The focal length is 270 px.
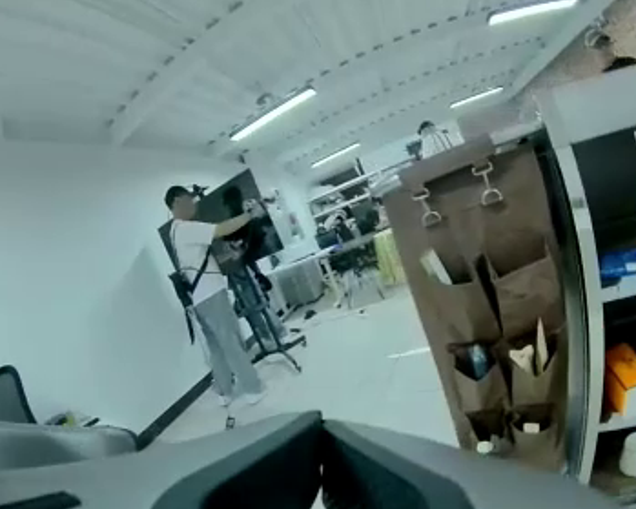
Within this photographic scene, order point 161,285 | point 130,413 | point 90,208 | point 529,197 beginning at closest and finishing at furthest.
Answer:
point 529,197, point 130,413, point 90,208, point 161,285

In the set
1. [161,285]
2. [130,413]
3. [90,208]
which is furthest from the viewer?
[161,285]

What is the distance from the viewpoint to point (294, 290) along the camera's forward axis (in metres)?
4.01

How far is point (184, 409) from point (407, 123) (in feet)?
16.76

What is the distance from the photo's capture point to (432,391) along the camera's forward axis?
1.27m

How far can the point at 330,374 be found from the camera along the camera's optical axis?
1.90 meters

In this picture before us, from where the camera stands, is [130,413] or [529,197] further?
[130,413]

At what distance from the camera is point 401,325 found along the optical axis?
86.48 inches

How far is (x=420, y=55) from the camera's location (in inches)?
123.71

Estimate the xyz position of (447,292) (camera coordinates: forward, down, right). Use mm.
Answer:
(422, 60, 212)

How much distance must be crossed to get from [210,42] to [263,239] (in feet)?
5.42

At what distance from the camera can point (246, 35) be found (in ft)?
6.60

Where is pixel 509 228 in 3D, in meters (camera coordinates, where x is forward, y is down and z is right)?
(0.381, -0.045, 0.299)

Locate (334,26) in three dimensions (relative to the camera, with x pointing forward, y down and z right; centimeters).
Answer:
(228.3, -221.8, 15.9)

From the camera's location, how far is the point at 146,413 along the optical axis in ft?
6.12

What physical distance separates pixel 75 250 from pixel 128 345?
0.92m

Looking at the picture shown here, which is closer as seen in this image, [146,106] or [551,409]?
[551,409]

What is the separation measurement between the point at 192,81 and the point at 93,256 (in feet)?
6.03

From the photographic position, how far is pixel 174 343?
237.4 cm

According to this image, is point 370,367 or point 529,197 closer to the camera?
point 529,197

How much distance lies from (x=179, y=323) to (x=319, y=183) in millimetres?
3517

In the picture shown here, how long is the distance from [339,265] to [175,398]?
2.70m

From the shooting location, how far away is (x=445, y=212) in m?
0.42
